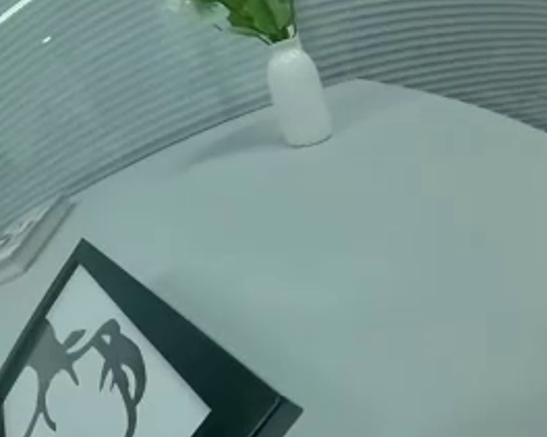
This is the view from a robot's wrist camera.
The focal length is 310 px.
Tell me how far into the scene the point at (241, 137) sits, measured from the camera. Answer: Approximately 556 mm.
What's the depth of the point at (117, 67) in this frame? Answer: Its depth is about 630 mm.
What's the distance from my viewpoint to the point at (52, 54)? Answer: The point at (52, 54) sits about 575 mm away.
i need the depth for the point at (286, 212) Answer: Its depth is about 286 mm.
